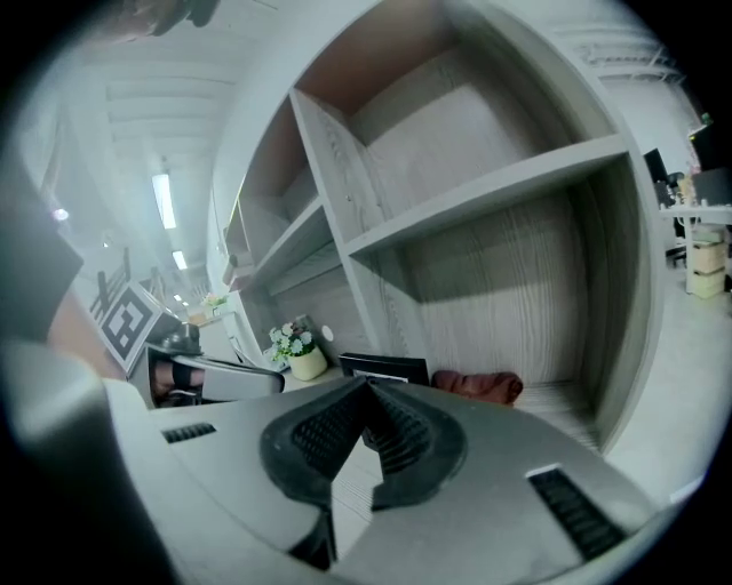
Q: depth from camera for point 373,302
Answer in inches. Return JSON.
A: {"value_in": 7.6}
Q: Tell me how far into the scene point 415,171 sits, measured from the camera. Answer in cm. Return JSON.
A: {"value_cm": 22.7}
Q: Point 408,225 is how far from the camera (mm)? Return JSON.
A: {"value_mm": 129}
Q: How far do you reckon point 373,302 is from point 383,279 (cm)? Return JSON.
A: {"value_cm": 3.9}
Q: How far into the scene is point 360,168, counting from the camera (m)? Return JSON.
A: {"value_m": 0.234}
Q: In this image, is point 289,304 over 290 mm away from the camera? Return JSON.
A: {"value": true}
